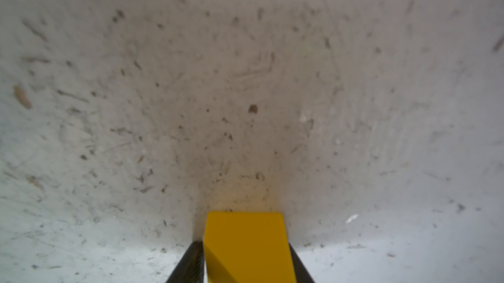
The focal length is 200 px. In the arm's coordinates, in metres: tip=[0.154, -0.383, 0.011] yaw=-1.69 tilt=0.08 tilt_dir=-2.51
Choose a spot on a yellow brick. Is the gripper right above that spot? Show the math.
Yellow brick: pixel (250, 259)
Where the gripper would land: (240, 250)
Gap right in the picture ≈ 0.002 m
Gap up in the picture ≈ 0.024 m (measured parallel to the ground, though from here the point appears below the landing spot)
Picture right, in the arm's axes = (cos(yaw), sin(yaw)) = (cos(-1.69), sin(-1.69)) = (-0.119, -0.993)
Picture up, in the arm's axes = (-sin(yaw), cos(yaw)) = (0.993, -0.119)
Move = gap right × picture right + gap up × picture up = 0.002 × (-0.119, -0.993) + 0.024 × (0.993, -0.119) = (0.024, -0.005) m
Target = tip + move = (0.154, -0.383) + (0.024, -0.005) = (0.178, -0.388) m
Distance to move = √(0.024² + (-0.005)²) = 0.025 m
Lined up (within 0.02 m)? 0.025 ≥ 0.02, so no
